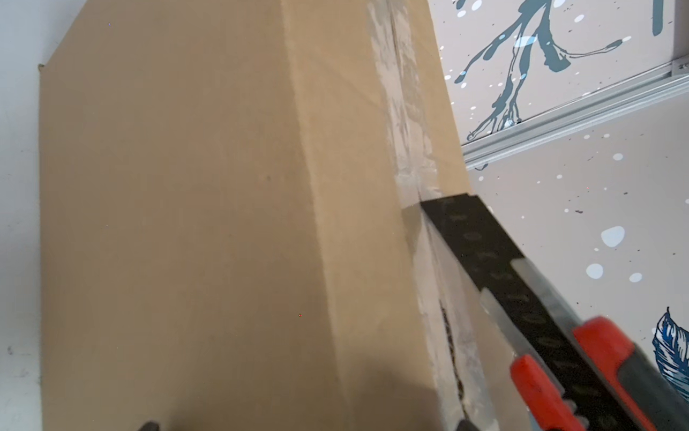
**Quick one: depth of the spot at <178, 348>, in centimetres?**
roughly 8.9 centimetres

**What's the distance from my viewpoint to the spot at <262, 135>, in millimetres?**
roughly 81 millimetres

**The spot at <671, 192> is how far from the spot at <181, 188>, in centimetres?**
roughly 77.6 centimetres

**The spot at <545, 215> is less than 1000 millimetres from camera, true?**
yes

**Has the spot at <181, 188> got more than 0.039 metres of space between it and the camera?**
yes

